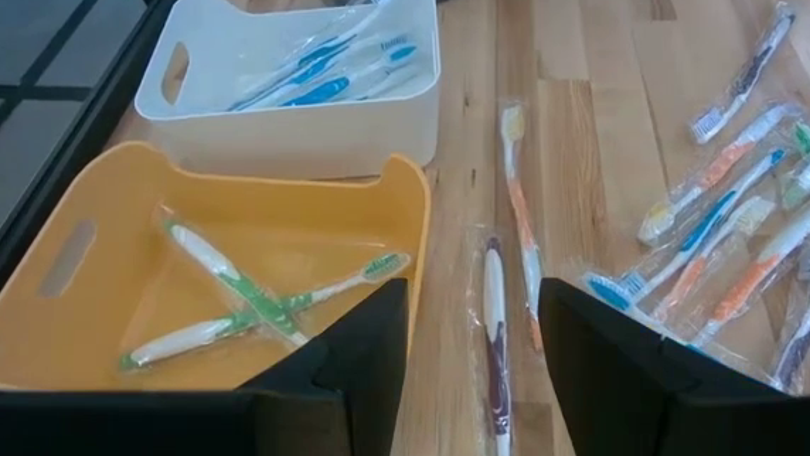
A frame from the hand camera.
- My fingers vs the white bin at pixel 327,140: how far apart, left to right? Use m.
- Left by 0.082m.
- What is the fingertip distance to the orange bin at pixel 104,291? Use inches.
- 10.4in.
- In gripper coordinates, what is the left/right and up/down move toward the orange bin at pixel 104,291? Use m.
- Left by 0.209m; down by 0.077m.
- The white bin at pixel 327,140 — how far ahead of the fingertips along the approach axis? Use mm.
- 197mm.
